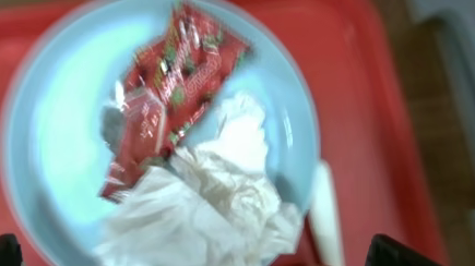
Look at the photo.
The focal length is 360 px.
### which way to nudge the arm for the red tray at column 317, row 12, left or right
It's right for the red tray at column 317, row 12.

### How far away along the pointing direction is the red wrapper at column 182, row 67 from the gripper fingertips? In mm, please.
Approx. 144 mm.

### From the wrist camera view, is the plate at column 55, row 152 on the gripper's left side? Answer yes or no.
yes

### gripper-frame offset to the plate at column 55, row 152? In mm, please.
The hand-frame displacement from the fingertips to the plate at column 55, row 152 is 83 mm to the left, 33 mm down and 110 mm forward.

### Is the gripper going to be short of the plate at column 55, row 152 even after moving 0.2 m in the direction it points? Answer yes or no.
no

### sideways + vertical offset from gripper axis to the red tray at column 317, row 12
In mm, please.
Move 90 mm to the right and 34 mm up.

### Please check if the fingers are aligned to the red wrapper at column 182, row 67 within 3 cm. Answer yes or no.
yes

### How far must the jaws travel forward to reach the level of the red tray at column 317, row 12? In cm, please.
Roughly 20.4 cm ahead of the tips.

